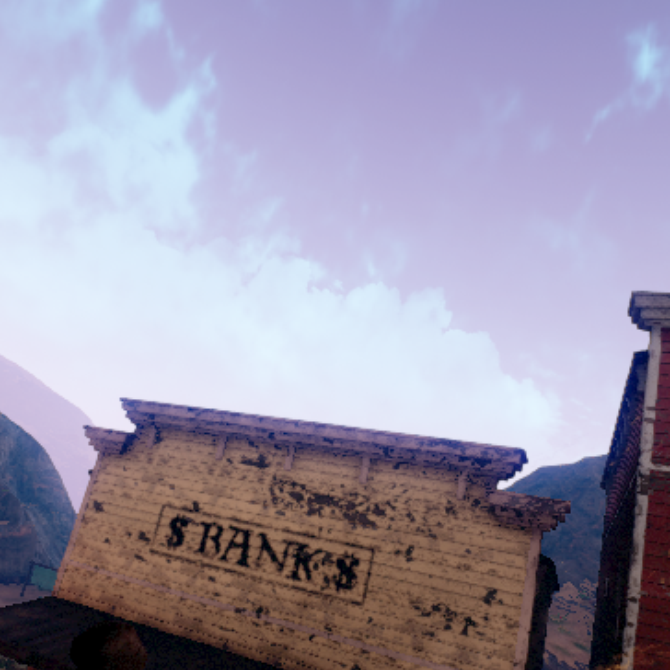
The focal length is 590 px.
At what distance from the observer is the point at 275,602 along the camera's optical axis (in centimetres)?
1083

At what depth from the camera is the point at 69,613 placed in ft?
38.0

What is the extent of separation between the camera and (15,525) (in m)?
41.1

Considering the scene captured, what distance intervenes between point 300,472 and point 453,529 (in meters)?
3.30

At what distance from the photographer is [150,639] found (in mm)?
10816

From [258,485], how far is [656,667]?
769cm

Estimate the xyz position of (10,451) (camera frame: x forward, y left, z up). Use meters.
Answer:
(55.37, 31.13, -11.48)

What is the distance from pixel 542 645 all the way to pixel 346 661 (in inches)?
332

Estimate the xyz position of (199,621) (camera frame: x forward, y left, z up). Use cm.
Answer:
(1118, 272, -578)

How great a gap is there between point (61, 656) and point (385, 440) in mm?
6878

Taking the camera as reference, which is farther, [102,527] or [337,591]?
[102,527]

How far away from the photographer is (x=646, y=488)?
9.61 metres

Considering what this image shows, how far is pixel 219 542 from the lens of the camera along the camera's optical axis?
1178 centimetres

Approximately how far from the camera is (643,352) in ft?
35.3

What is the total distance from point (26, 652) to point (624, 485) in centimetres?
1251

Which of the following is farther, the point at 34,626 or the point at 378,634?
the point at 34,626

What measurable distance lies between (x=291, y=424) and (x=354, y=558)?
2.99 m

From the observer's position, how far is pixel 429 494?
10.7 meters

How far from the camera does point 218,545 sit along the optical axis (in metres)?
11.8

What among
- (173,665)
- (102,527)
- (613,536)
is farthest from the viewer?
(613,536)

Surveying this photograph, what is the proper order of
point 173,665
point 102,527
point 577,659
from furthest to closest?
point 577,659 > point 102,527 > point 173,665

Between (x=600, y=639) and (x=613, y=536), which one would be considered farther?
(x=613, y=536)

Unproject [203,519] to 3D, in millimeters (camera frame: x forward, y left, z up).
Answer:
(12136, 2802, -3994)
